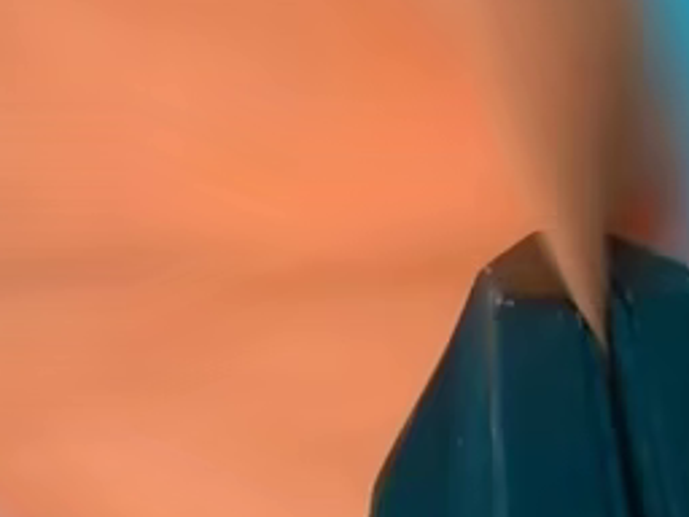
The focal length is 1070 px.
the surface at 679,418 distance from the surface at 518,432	1.0 centimetres.
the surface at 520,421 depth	6.7 centimetres.
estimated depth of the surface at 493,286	7.8 centimetres.
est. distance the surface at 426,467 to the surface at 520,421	0.7 centimetres.
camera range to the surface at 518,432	6.7 centimetres.
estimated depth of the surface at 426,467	6.8 centimetres.
